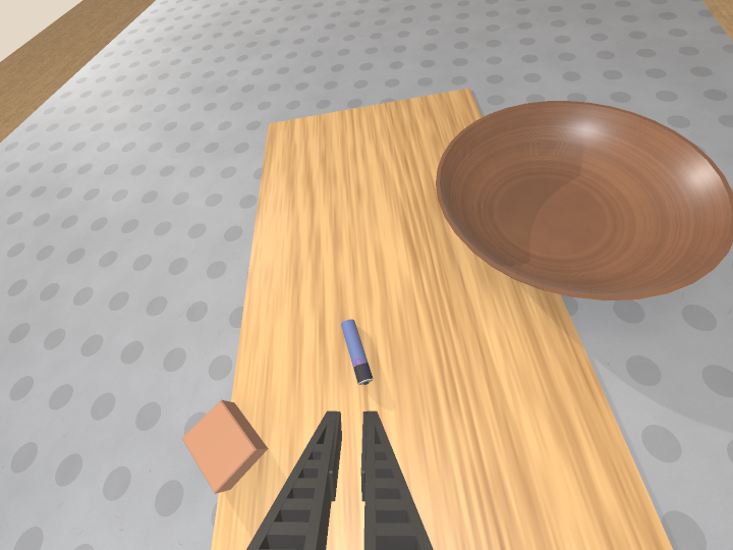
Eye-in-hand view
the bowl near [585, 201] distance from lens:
24.3cm
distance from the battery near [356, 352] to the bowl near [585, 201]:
22.0cm
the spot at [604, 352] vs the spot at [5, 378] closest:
The spot at [604, 352]
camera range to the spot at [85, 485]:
19.6cm
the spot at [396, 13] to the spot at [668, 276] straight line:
50.7cm
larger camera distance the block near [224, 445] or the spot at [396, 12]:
The spot at [396, 12]
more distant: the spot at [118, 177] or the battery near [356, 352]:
The spot at [118, 177]
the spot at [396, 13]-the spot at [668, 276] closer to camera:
The spot at [668, 276]
